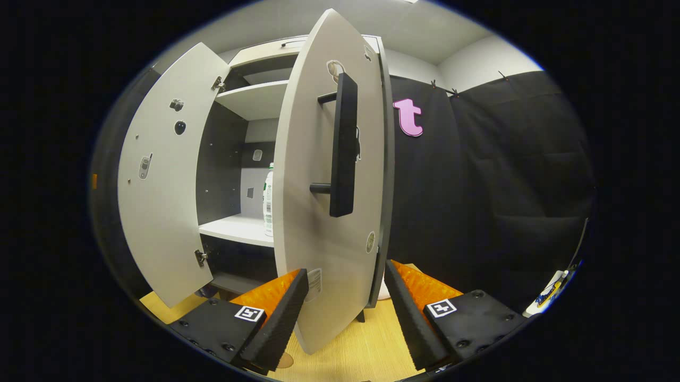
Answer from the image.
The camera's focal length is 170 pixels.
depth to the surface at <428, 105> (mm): 889
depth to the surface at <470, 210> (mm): 839
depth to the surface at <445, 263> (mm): 921
